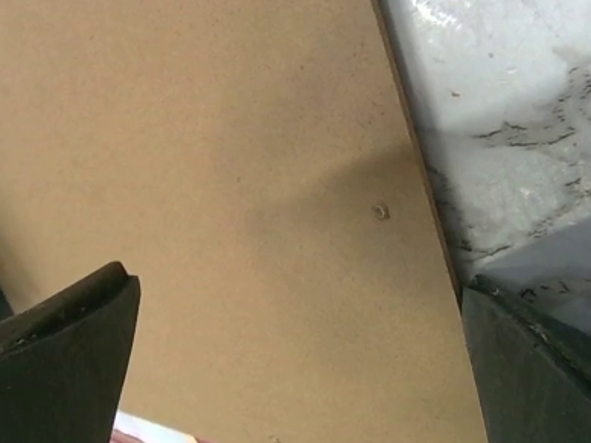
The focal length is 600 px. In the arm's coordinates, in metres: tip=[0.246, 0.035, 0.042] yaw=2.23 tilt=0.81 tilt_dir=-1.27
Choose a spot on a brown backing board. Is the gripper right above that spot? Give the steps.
Brown backing board: pixel (134, 41)
Going straight down, the gripper lands at: (359, 245)
Error right in the image ≈ -0.090 m
Error up in the image ≈ 0.038 m
Image right, in the arm's axes = (cos(yaw), sin(yaw)) = (cos(2.23), sin(2.23)) = (-0.612, 0.790)
Image up, in the arm's axes = (-sin(yaw), cos(yaw)) = (-0.790, -0.612)
Move = error right * image right + error up * image up = -0.090 * (-0.612, 0.790) + 0.038 * (-0.790, -0.612) = (0.025, -0.094) m
Goal = tip + move = (0.246, 0.035) + (0.025, -0.094) = (0.271, -0.059) m
Distance to move = sqrt(0.025^2 + (-0.094)^2) = 0.097 m
Lined up (within 0.02 m)? 0.097 >= 0.02, so no
